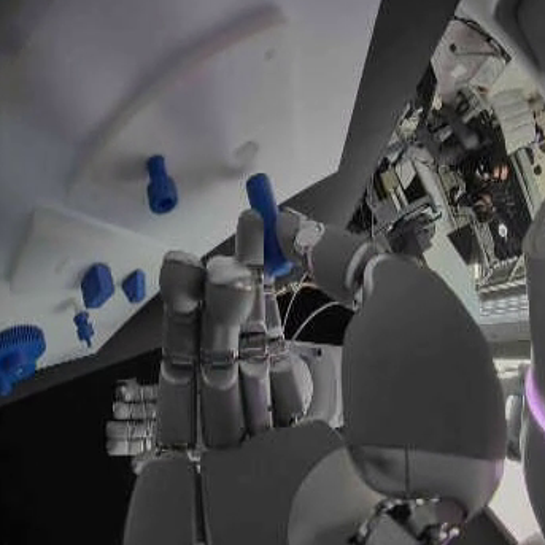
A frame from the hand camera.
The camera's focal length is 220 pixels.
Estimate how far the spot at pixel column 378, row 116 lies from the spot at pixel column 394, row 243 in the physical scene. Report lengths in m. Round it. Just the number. 1.12
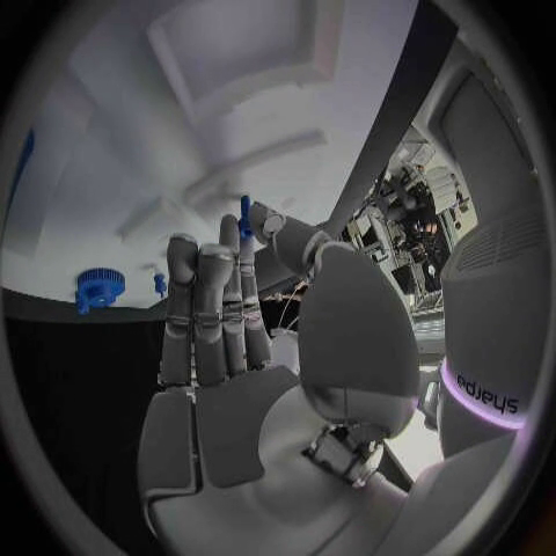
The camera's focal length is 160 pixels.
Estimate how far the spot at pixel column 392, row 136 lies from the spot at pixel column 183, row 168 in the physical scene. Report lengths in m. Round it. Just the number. 0.20
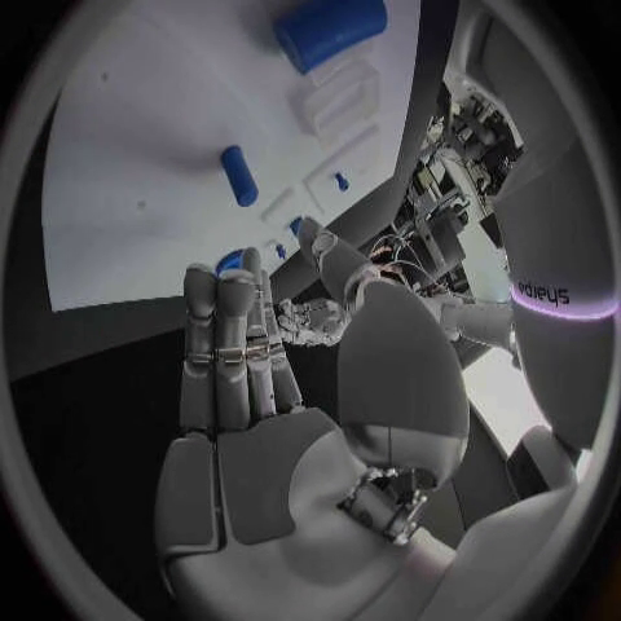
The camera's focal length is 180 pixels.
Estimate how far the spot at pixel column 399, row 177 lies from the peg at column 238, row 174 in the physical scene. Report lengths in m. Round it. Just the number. 0.38
